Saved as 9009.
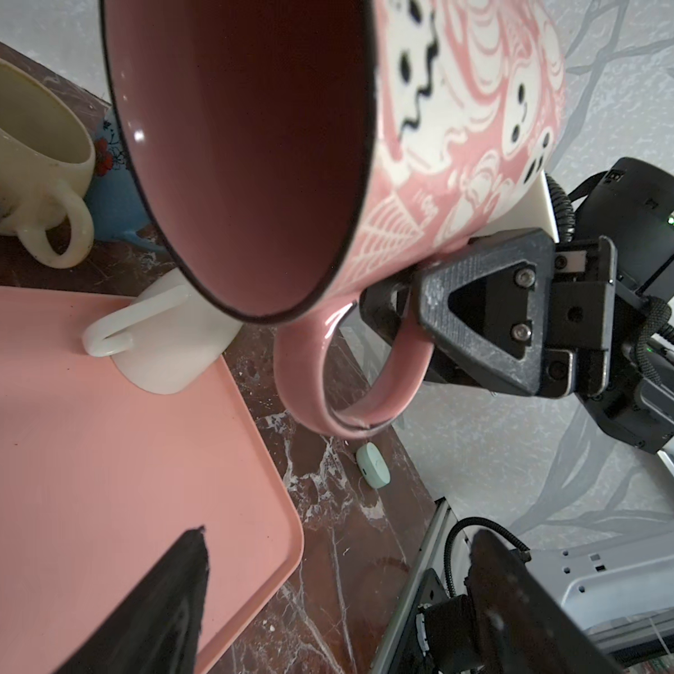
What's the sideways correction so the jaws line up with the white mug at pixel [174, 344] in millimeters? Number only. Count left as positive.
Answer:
128
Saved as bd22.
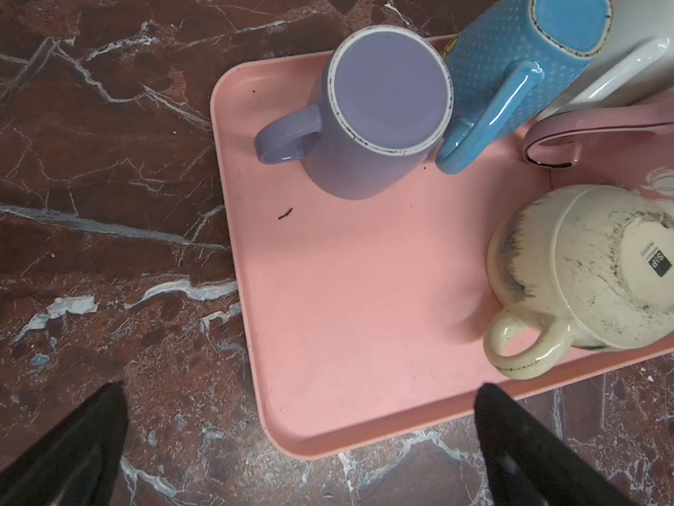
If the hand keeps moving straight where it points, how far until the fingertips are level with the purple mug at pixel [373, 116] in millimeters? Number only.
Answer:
130
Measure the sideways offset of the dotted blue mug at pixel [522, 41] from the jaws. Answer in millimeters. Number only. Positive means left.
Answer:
-126
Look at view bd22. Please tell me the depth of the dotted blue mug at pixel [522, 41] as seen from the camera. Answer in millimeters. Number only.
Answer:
194
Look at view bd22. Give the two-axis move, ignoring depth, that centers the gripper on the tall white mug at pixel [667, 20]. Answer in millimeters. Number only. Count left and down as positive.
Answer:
-226, -90
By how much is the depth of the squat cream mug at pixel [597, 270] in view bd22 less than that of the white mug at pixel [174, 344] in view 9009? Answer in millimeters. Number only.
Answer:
103
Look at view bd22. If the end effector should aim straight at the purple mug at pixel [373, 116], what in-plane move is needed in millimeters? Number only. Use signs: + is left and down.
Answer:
-40, -45
